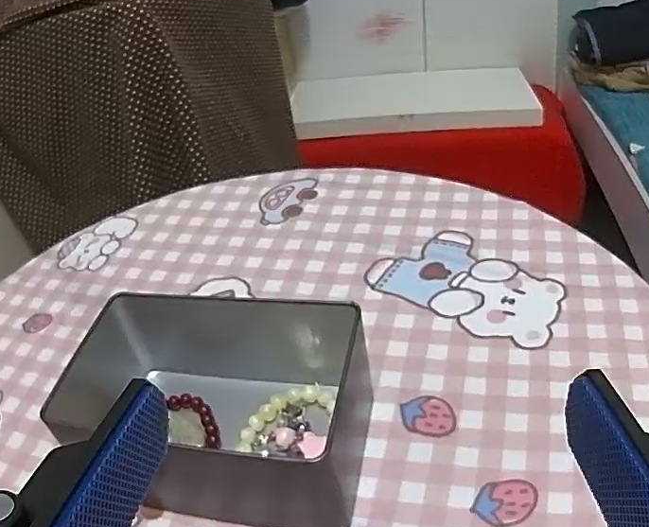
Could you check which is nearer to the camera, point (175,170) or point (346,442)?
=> point (346,442)
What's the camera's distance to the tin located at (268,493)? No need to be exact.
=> 0.24 m
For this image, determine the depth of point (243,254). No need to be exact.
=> 0.45 m
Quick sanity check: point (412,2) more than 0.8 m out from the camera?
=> yes
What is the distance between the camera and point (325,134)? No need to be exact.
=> 1.41 m
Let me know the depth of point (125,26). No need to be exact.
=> 0.81 m
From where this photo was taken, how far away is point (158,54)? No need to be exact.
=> 0.84 m
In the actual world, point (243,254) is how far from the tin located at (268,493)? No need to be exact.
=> 0.24 m
